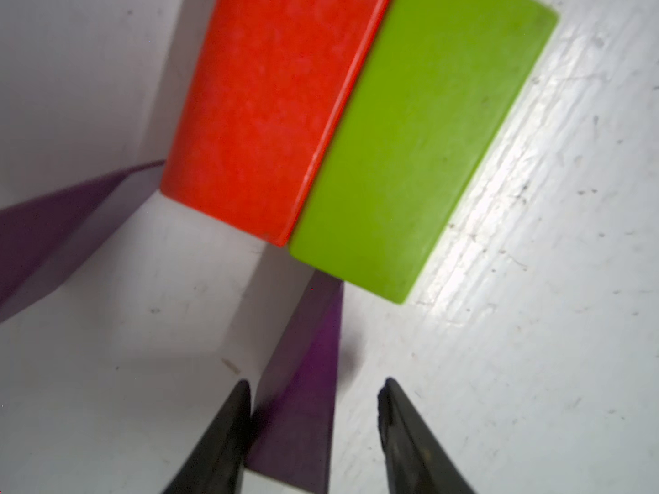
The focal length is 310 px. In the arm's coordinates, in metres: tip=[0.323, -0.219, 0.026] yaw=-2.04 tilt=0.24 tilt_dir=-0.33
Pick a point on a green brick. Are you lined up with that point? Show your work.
Green brick: at (464, 34)
Spot straight below the gripper: (316, 360)
Offset right in the picture ≈ 0.028 m
Offset up in the picture ≈ 0.088 m
Picture right, in the arm's axes = (cos(yaw), sin(yaw)) = (cos(-2.04), sin(-2.04)) = (-0.452, -0.892)
Picture up, in the arm's axes = (-sin(yaw), cos(yaw)) = (0.892, -0.452)
Move = offset right * picture right + offset up * picture up = 0.028 * (-0.452, -0.892) + 0.088 * (0.892, -0.452) = (0.066, -0.065) m
New position = tip + move = (0.323, -0.219) + (0.066, -0.065) = (0.389, -0.284) m
Distance to move = sqrt(0.066^2 + (-0.065)^2) = 0.093 m
Lined up (within 0.02 m)? 0.093 >= 0.02, so no
